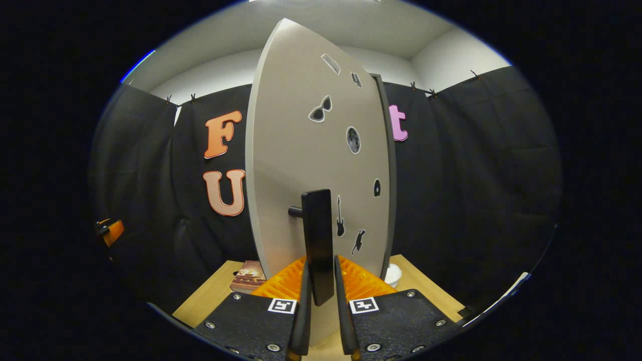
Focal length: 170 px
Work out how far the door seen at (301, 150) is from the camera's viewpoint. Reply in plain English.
Somewhere near 16.3cm.
